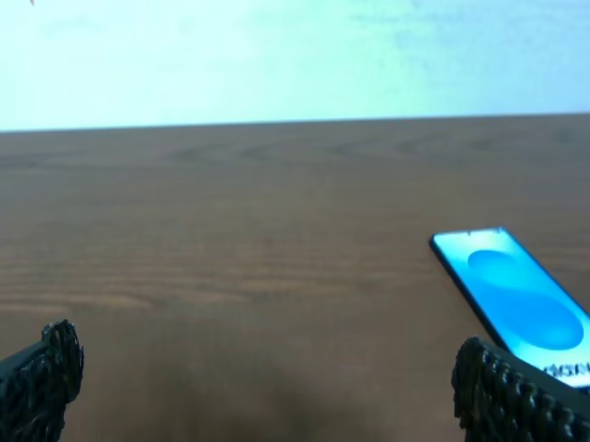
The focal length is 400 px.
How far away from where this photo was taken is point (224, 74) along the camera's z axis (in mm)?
551

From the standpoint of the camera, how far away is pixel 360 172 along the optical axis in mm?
486

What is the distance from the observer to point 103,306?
0.970ft

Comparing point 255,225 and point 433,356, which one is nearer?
point 433,356

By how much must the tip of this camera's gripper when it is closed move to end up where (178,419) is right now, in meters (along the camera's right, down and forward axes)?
(-0.061, 0.084, 0.136)

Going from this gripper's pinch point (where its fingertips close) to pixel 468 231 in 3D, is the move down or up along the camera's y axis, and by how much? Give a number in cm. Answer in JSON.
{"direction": "up", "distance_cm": 2.4}

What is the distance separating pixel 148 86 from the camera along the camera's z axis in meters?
0.54

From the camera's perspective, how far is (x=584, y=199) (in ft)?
1.49

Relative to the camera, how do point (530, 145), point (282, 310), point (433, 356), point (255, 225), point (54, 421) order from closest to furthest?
point (54, 421)
point (433, 356)
point (282, 310)
point (255, 225)
point (530, 145)

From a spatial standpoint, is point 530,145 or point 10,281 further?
point 530,145

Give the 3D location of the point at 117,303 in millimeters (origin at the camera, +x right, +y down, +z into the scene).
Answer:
(-137, 64, 299)

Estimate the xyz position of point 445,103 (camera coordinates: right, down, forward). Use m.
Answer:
(0.230, -0.181, 0.630)

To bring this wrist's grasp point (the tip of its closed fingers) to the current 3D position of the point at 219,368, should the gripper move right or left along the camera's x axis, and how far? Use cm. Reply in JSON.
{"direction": "left", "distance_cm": 4.2}

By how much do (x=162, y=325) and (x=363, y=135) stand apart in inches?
15.77

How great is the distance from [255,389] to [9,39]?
539 mm

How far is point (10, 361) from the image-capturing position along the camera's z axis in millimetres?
75

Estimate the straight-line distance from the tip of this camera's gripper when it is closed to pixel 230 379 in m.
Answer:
0.18

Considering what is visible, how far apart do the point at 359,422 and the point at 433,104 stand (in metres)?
0.52

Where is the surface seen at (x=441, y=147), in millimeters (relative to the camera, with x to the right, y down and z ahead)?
(196, -98, 549)

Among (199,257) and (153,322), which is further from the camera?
(199,257)

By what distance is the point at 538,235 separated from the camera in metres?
0.40

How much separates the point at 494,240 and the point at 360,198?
0.14 meters

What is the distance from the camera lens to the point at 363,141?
1.835ft

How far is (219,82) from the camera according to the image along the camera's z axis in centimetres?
55.7

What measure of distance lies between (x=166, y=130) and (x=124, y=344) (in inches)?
14.64

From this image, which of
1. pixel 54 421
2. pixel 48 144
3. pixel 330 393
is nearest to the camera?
pixel 54 421

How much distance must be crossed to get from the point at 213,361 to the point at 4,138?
0.49 metres
